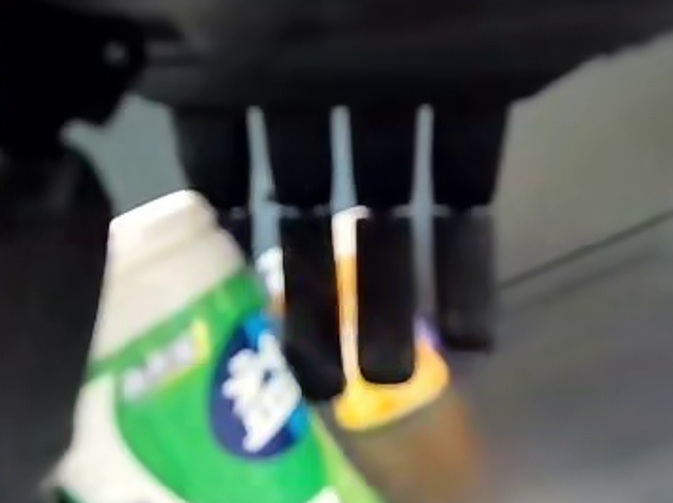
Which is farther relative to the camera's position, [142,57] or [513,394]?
[513,394]

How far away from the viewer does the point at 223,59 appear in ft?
0.212

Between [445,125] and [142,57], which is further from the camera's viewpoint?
[445,125]

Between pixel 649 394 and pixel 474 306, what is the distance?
0.187 feet

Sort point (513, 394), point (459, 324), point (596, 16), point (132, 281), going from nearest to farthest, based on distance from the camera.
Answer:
point (596, 16), point (132, 281), point (459, 324), point (513, 394)

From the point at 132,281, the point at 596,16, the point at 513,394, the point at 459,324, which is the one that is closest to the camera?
the point at 596,16

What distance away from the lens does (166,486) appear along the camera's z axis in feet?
0.281

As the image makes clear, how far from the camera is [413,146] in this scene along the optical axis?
0.363 feet

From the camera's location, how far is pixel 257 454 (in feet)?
0.295

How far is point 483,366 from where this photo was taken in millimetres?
220

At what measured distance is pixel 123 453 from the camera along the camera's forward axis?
0.276 feet

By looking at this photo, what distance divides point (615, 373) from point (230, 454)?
4.53 inches

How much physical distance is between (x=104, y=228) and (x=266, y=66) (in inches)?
1.03

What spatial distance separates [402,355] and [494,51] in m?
0.072

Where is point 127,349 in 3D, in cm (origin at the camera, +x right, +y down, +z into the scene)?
(-3.0, 1.4, 8.4)

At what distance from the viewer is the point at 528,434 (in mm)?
148

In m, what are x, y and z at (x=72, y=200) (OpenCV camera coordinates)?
(-0.027, -0.005, 0.060)

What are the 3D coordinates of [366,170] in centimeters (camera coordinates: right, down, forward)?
(0.6, -1.6, 11.3)

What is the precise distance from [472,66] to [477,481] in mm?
104

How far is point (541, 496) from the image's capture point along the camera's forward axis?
116 millimetres

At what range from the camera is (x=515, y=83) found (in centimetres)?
7.4

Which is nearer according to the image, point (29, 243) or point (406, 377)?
point (29, 243)

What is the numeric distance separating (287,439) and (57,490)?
1.28 inches
